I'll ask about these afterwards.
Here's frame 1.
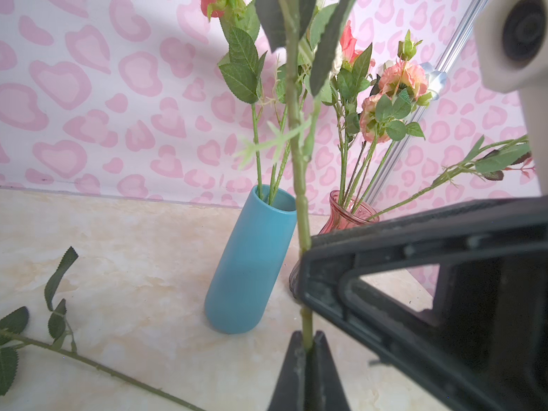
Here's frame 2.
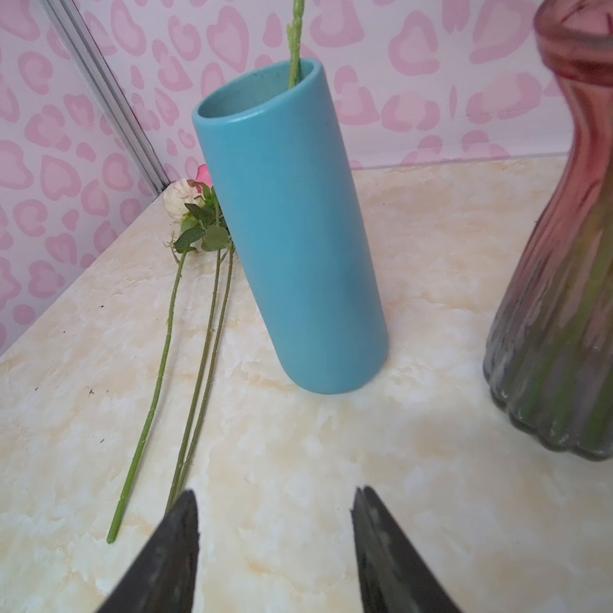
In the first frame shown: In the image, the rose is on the right.
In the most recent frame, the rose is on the left.
